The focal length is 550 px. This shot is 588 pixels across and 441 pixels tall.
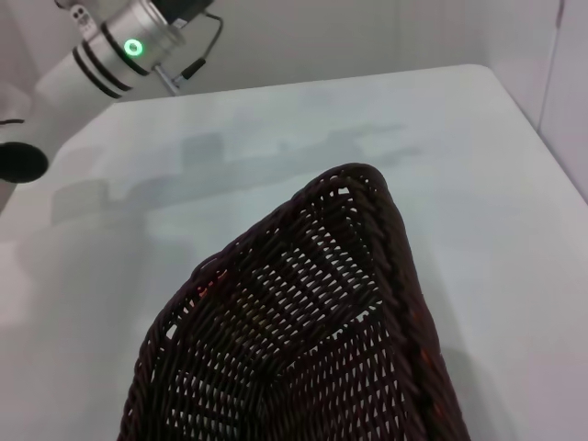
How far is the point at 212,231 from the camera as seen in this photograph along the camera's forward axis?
1.849 ft

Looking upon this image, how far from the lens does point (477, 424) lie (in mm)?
392

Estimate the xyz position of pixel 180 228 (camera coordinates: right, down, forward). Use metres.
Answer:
(-0.123, 0.007, 0.573)

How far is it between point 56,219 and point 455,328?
43.0 centimetres

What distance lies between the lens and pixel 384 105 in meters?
0.714

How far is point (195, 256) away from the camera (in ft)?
1.770

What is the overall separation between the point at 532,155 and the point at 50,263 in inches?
20.30

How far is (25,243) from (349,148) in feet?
1.200

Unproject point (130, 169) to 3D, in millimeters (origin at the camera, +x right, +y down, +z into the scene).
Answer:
(-201, -62, 665)

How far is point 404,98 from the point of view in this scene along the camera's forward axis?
721 millimetres

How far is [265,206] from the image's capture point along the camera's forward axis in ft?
1.917

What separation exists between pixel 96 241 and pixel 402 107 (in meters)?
0.399

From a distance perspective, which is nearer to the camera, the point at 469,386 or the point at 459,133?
the point at 469,386

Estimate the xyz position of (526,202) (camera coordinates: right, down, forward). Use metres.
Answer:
(0.225, -0.019, 0.556)

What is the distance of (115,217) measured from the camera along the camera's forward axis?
0.600 meters

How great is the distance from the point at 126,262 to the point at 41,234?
116mm

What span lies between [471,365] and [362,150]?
0.969ft

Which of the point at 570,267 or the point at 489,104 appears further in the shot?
the point at 489,104

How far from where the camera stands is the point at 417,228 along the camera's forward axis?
541mm

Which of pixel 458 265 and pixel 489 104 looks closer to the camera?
pixel 458 265

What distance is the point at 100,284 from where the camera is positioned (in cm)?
52.8
